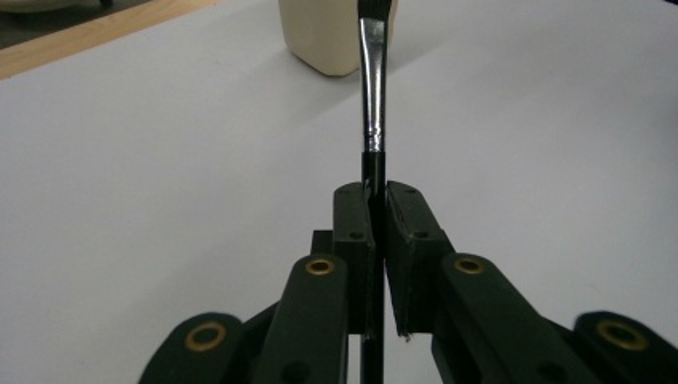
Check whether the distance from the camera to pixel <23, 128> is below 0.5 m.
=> Yes
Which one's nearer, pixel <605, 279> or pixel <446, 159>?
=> Pixel <605, 279>
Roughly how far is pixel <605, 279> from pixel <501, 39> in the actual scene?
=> Approx. 0.251 m
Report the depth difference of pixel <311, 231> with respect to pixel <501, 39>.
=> Approx. -0.126 m
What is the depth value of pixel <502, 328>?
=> Approx. 0.055 m
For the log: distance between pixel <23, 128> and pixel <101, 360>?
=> Approx. 0.208 m
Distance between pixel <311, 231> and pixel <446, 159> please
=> Approx. 0.115 m
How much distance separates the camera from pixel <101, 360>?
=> Approx. 0.178 m
